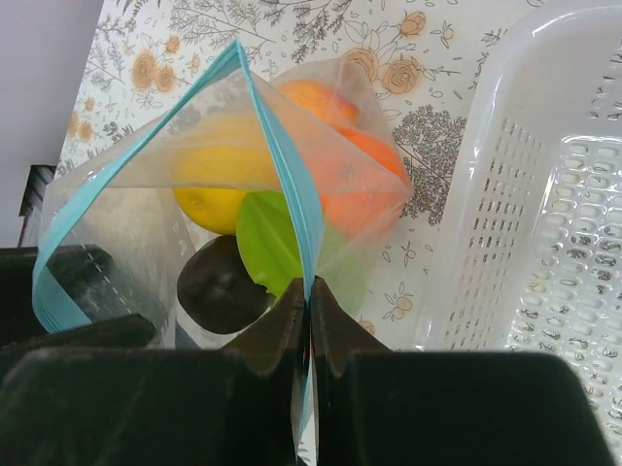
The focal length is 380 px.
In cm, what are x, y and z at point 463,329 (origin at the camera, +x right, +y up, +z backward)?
(8.8, -5.4, -22.2)

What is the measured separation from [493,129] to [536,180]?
0.090m

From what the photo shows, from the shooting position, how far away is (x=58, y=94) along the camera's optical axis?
549 mm

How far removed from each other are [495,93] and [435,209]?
128 millimetres

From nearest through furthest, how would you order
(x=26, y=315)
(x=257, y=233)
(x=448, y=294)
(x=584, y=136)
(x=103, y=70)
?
(x=26, y=315) < (x=448, y=294) < (x=257, y=233) < (x=584, y=136) < (x=103, y=70)

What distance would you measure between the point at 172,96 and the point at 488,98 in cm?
36.3

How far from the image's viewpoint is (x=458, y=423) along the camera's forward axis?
0.099ft

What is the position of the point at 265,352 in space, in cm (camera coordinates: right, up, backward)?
(-0.9, -2.4, -7.8)

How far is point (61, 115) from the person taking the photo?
22.48 inches

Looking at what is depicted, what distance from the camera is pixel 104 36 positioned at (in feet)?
1.602

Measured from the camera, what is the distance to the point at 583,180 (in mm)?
243

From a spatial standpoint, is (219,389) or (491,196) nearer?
(219,389)

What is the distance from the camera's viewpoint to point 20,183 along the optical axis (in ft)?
1.936

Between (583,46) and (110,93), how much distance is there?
50.9cm

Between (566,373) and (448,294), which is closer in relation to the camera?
(566,373)

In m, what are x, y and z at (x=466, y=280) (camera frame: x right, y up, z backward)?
(0.083, -0.023, -0.205)

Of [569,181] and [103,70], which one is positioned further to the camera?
[103,70]

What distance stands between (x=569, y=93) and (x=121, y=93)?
47.9 centimetres

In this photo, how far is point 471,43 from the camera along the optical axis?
0.274 meters

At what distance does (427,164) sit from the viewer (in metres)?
0.296

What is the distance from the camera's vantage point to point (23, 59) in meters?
0.495

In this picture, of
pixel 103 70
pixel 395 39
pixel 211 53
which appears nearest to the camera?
pixel 395 39

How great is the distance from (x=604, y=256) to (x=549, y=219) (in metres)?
0.038
